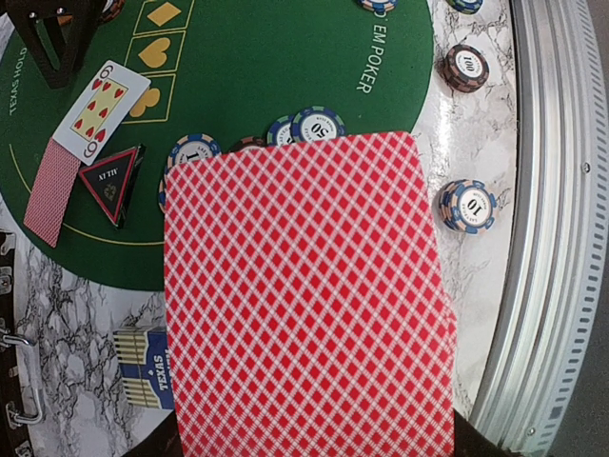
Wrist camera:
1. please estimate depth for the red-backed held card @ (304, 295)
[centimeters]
6.4 cm
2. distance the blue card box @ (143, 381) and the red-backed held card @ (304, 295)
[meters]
0.218 m
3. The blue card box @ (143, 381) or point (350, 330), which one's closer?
point (350, 330)
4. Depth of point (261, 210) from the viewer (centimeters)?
6.9 cm
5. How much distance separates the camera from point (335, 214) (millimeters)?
67 mm
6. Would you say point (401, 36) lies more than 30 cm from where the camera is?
no
